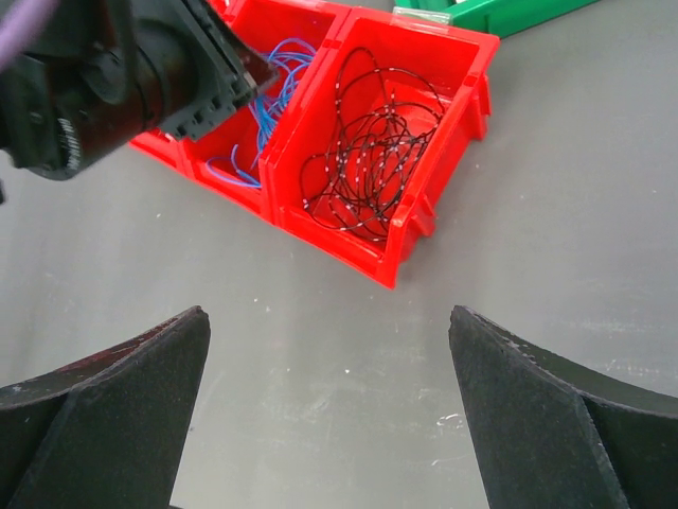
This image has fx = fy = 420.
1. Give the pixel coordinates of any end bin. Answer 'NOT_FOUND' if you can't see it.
(457, 106)
